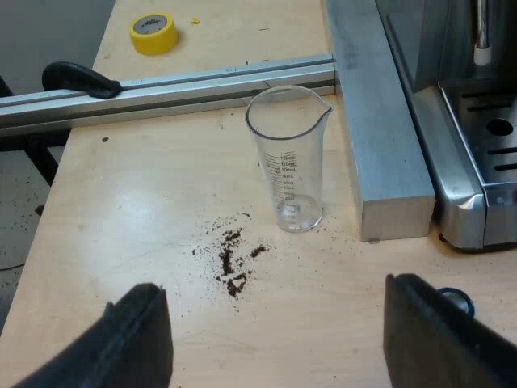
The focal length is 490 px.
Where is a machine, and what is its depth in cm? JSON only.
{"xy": [476, 162], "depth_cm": 35.2}
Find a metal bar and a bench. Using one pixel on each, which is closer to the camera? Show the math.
Metal bar: pixel (380, 145), depth ≈ 38.4 cm
Bench: pixel (121, 226), depth ≈ 43.6 cm
Compare the depths: 38.4 < 43.6
Answer: metal bar
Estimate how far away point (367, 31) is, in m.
0.48
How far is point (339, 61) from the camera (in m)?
0.46
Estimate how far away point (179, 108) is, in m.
0.52
